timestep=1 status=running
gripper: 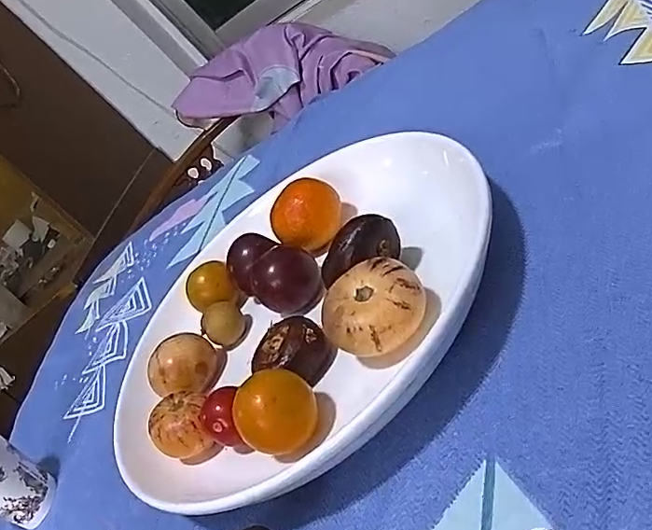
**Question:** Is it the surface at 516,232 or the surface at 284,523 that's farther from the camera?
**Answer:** The surface at 516,232.

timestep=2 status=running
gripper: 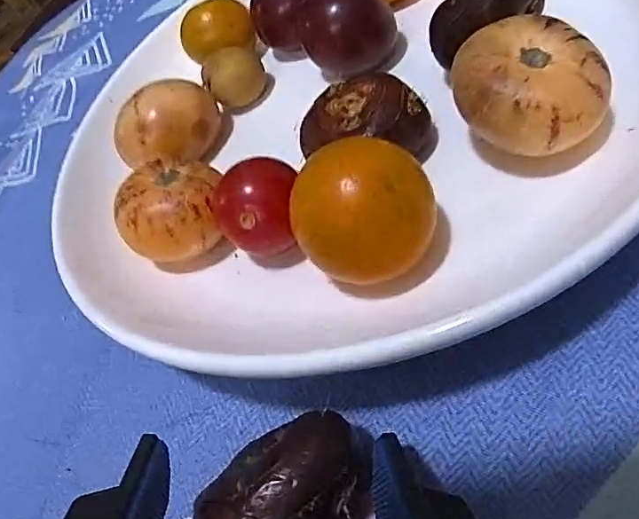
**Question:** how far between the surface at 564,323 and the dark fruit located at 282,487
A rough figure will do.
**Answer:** 8 centimeters.

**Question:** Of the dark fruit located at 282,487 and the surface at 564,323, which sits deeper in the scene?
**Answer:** The surface at 564,323.

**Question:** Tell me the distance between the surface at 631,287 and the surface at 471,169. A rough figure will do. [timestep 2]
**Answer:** 6 centimeters.

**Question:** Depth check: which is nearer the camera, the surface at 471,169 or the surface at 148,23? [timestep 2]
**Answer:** The surface at 471,169.

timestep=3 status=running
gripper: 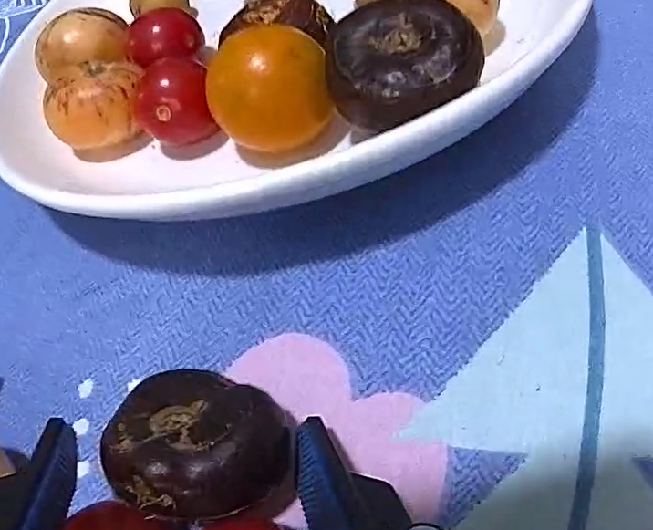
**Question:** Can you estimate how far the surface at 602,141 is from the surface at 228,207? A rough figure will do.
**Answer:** 12 centimeters.

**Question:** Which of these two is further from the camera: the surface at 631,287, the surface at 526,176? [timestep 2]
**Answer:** The surface at 526,176.

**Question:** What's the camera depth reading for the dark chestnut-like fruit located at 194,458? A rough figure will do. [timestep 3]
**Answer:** 10 centimeters.

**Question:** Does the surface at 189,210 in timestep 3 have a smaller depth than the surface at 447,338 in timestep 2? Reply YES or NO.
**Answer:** NO.

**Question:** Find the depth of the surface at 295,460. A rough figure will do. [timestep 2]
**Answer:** 11 centimeters.

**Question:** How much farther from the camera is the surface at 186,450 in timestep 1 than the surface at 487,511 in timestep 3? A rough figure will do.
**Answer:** 17 centimeters.

